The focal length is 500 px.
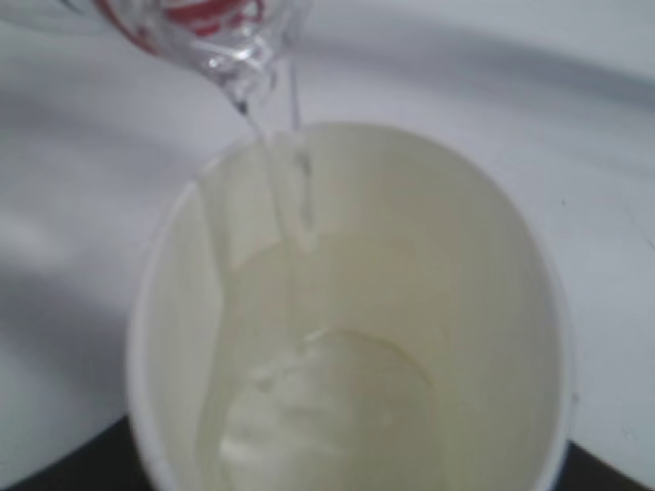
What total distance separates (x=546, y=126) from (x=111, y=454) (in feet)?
0.939

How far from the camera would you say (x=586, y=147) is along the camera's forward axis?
286mm

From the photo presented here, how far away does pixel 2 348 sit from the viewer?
16.2 centimetres

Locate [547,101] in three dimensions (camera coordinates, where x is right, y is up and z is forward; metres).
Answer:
(0.132, 0.079, 0.309)

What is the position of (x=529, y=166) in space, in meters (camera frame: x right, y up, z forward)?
(0.106, 0.035, 0.268)

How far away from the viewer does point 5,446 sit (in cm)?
14.6

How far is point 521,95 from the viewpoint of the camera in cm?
30.7

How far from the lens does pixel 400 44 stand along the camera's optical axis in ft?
1.040

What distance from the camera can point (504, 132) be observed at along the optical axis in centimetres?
28.2

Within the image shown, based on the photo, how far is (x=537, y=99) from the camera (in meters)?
0.307

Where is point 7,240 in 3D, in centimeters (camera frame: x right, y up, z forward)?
(-11.9, -0.4, 18.6)

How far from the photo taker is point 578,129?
11.64 inches

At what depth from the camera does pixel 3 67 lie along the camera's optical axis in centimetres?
24.3
